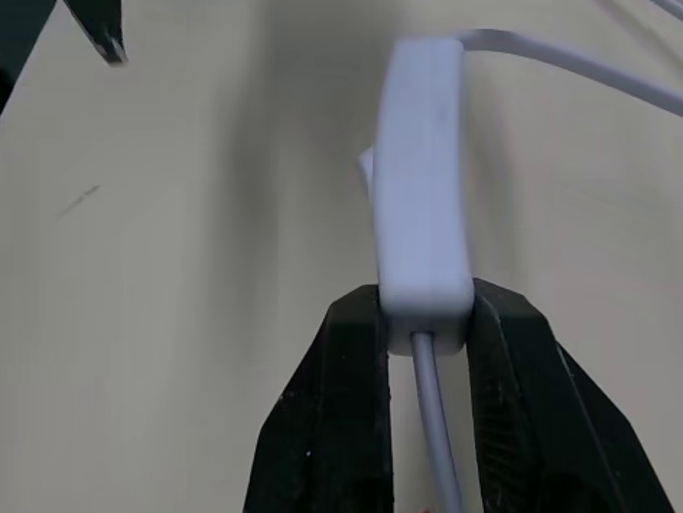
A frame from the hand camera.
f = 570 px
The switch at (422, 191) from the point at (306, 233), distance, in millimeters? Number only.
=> 112
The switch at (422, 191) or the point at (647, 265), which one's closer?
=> switch at (422, 191)
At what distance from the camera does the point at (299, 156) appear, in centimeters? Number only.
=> 21.4
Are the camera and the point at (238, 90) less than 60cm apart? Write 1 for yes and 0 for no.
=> 1
